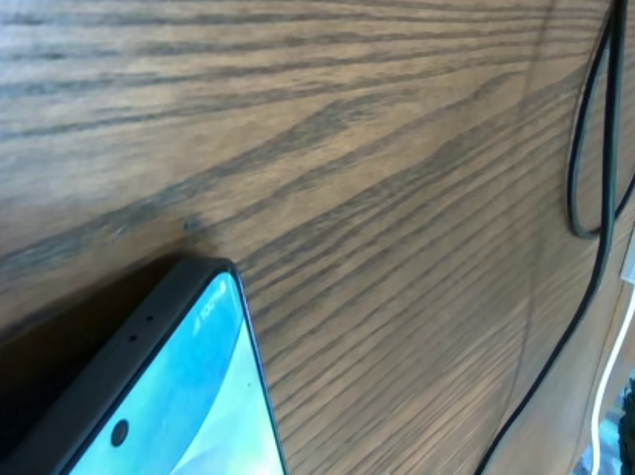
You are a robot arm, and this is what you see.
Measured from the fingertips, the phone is 40 mm away.
